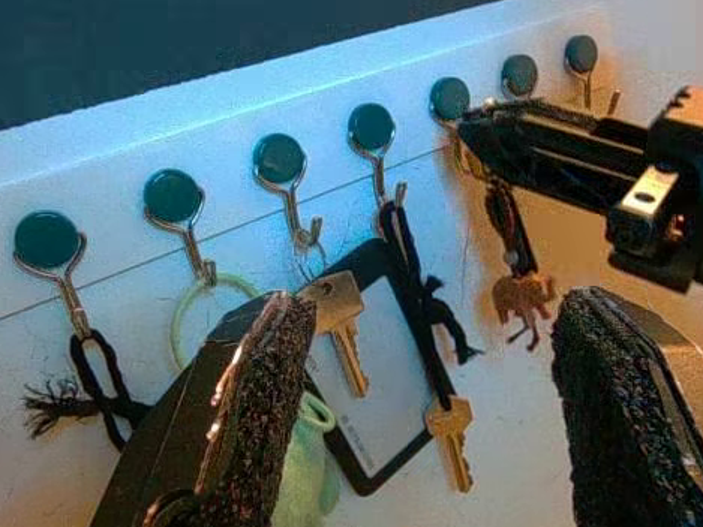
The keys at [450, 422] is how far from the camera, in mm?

It's roughly 286 mm from the lens.

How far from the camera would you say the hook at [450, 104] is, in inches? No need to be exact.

The depth is 10 in.

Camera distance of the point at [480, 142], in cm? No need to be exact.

Estimated at 24 cm.

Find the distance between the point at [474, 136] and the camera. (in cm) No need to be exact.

Roughly 24 cm from the viewpoint.

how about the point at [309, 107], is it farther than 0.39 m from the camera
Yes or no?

No.

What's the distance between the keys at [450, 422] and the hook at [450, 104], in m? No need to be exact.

Roughly 0.15 m in a straight line.

